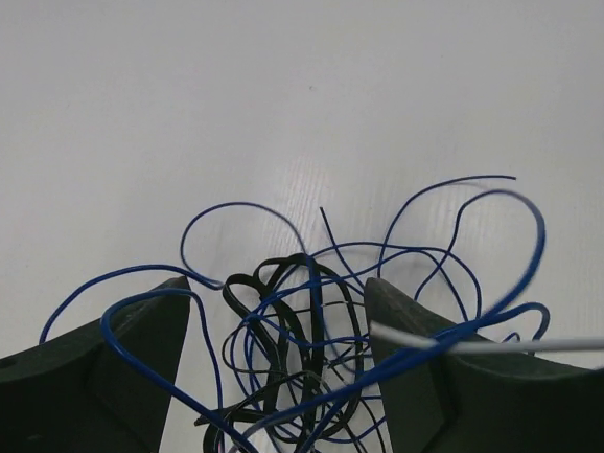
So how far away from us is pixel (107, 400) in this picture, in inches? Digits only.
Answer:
3.1
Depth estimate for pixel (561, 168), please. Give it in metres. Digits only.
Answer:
0.274
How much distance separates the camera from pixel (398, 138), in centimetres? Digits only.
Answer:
28.5
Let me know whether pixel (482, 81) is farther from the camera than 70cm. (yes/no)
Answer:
No
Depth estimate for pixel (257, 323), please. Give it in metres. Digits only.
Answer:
0.241
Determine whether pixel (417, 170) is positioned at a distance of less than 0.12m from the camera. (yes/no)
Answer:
No
